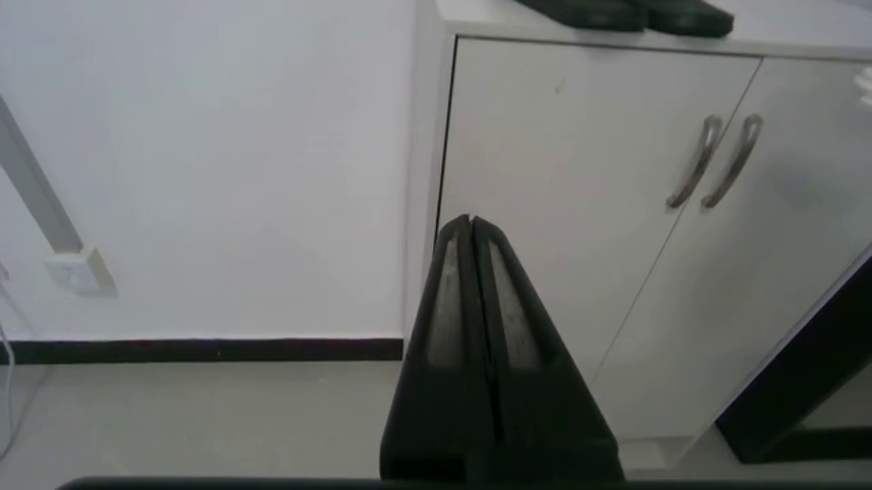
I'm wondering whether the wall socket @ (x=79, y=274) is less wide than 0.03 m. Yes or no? No.
